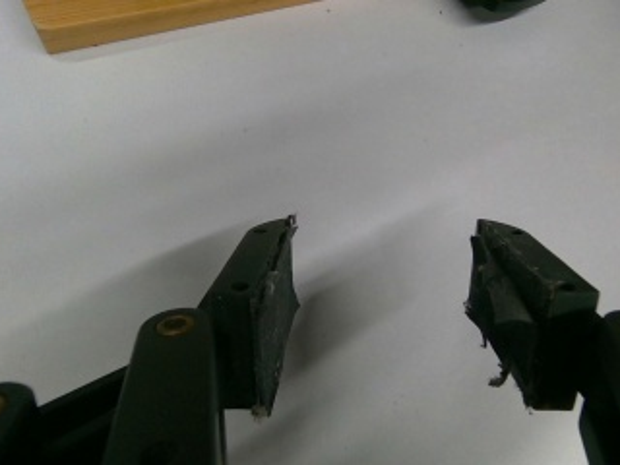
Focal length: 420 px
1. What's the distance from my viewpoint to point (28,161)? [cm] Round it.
12 centimetres
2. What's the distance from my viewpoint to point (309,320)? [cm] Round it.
13 centimetres
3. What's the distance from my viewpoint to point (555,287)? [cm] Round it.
7 centimetres
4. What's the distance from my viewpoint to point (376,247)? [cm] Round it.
14 centimetres
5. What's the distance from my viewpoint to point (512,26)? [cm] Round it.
18 centimetres
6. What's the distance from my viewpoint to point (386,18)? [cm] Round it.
17 centimetres
